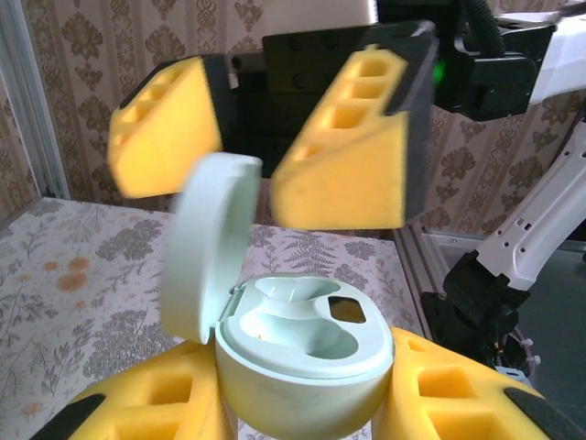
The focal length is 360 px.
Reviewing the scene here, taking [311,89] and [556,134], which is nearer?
[311,89]

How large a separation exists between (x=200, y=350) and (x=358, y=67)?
0.299ft

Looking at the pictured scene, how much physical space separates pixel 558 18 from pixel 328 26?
0.680ft

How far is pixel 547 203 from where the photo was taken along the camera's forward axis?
0.380 metres

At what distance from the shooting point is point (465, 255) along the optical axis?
45.0cm

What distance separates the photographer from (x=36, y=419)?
36.8cm

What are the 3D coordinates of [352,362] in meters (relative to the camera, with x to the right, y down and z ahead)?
(0.010, 0.025, 0.064)

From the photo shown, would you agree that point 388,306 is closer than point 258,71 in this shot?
No

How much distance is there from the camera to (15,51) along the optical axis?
0.599 meters

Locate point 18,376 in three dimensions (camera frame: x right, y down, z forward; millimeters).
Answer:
(-315, 177, 402)

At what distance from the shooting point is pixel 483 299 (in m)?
0.422

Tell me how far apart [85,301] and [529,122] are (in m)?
0.795

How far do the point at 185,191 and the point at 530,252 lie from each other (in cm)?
43.3

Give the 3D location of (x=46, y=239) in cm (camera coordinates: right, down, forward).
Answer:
(-42.2, 3.2, 59.6)

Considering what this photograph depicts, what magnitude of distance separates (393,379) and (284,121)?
0.426 ft

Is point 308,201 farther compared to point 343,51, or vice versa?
point 343,51

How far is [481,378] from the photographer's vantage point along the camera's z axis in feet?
0.214

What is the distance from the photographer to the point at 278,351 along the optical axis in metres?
0.065

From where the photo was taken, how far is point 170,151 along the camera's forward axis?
138 millimetres

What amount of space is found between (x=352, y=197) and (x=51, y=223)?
707 mm

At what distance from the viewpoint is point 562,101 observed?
62.1 cm

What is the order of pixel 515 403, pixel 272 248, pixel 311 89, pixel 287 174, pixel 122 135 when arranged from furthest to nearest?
pixel 272 248
pixel 311 89
pixel 122 135
pixel 287 174
pixel 515 403

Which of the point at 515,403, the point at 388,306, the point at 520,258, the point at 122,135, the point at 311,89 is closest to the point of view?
the point at 515,403
